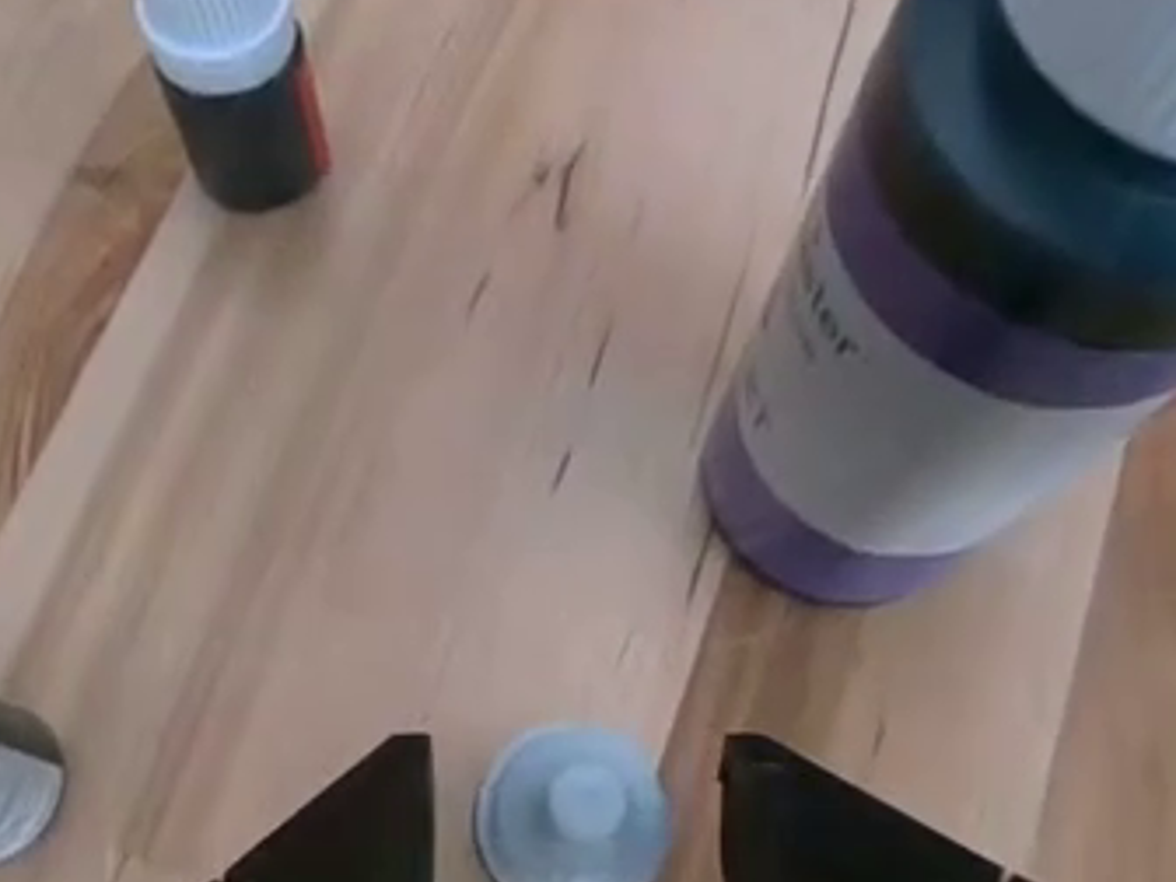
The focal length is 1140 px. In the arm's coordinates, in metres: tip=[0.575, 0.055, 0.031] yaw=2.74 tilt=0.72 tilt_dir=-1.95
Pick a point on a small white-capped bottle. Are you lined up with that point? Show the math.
Small white-capped bottle: at (572, 820)
Spot straight below the gripper: (573, 818)
Offset right in the image ≈ -0.002 m
Offset up in the image ≈ -0.005 m
Image right, in the arm's axes = (cos(yaw), sin(yaw)) = (cos(2.74), sin(2.74)) = (-0.920, 0.391)
Image up, in the arm's axes = (-sin(yaw), cos(yaw)) = (-0.391, -0.920)
Move = offset right × image right + offset up × image up = -0.002 × (-0.920, 0.391) + (-0.005) × (-0.391, -0.920) = (0.004, 0.004) m
New position = tip + move = (0.575, 0.055) + (0.004, 0.004) = (0.579, 0.059) m
Distance to move = √(0.004² + 0.004²) = 0.006 m
Lined up (within 0.02 m)? 0.006 < 0.02, so yes
